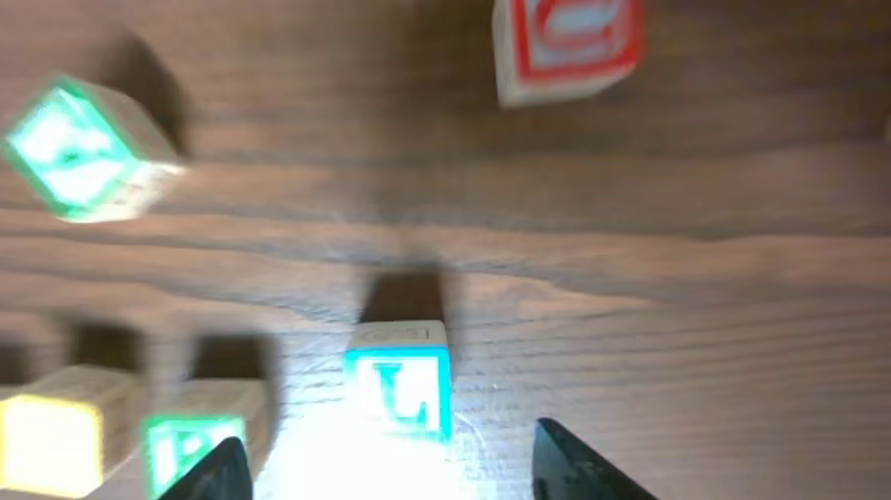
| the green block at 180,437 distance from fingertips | 8.6 centimeters |
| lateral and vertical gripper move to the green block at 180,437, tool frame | 5.9 centimeters to the left, 3.6 centimeters down |
